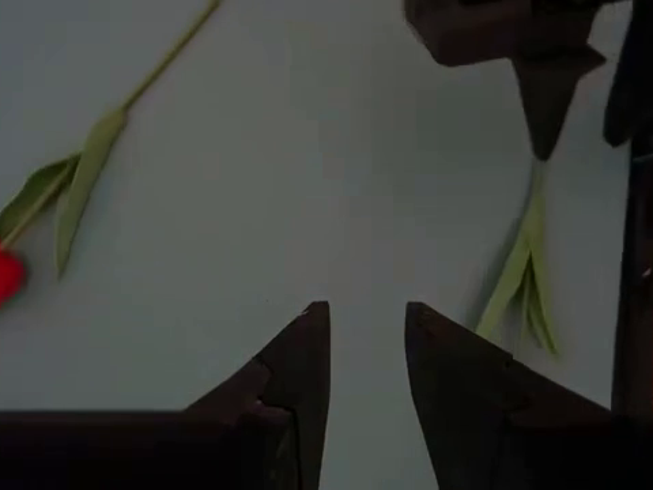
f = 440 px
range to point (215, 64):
0.276 m
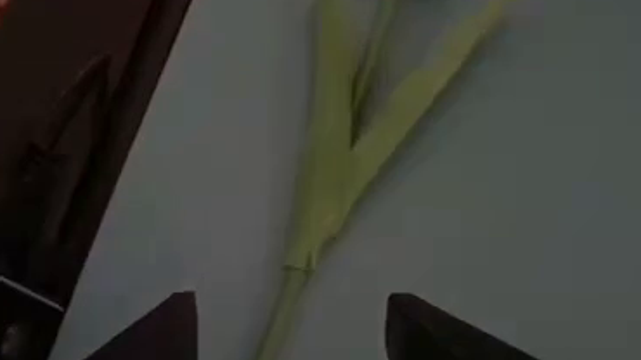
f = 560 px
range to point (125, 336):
0.079 m
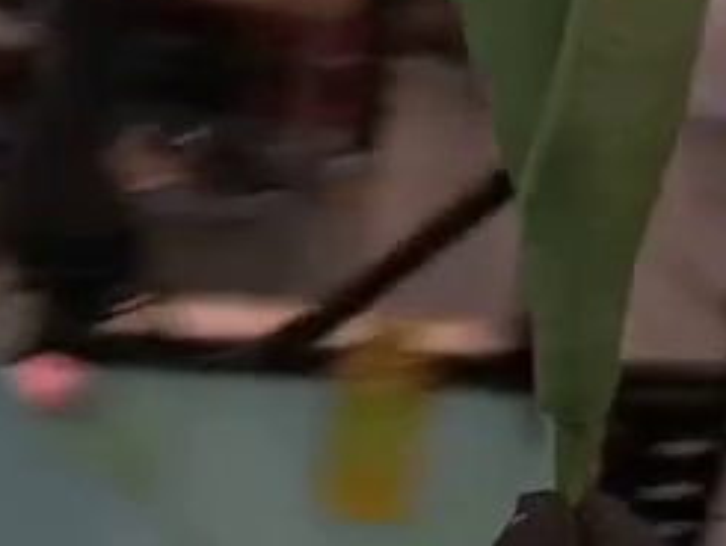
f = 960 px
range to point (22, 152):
0.703 m
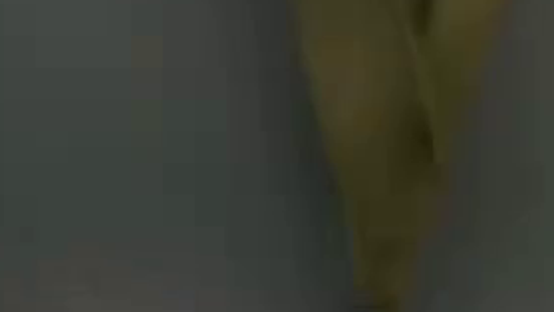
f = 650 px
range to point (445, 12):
0.095 m
